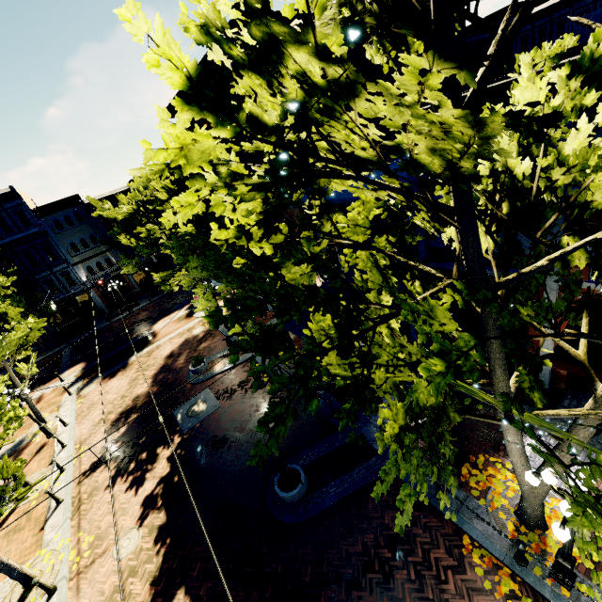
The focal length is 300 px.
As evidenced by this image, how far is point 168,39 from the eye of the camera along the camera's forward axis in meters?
2.28

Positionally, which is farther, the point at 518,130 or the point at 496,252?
the point at 496,252

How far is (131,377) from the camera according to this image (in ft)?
66.4

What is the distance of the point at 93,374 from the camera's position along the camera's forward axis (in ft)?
73.4

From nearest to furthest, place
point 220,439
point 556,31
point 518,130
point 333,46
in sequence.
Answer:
1. point 518,130
2. point 333,46
3. point 220,439
4. point 556,31

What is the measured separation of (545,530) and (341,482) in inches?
205

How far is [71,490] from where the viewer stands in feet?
43.7

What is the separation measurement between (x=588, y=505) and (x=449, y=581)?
6403 mm

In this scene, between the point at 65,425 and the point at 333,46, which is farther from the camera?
the point at 65,425

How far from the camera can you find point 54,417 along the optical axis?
18750 mm

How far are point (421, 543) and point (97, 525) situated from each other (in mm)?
11663

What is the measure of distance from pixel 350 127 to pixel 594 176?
324 centimetres

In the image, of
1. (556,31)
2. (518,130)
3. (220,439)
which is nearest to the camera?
(518,130)

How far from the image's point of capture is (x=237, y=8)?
2.19 metres

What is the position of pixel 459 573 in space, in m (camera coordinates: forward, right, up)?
(7.21, 3.79, -6.52)

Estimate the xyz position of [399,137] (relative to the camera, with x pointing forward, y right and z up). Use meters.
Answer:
(2.80, 0.92, 1.52)

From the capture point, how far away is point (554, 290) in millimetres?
8555

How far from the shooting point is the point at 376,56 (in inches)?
187

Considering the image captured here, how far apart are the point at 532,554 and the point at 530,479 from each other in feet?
9.98

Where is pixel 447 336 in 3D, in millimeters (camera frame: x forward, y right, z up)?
(12883, 6260, -1510)

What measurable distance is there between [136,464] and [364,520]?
10343 mm

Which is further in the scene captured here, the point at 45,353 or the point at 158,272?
the point at 158,272

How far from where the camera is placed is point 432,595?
7027 mm
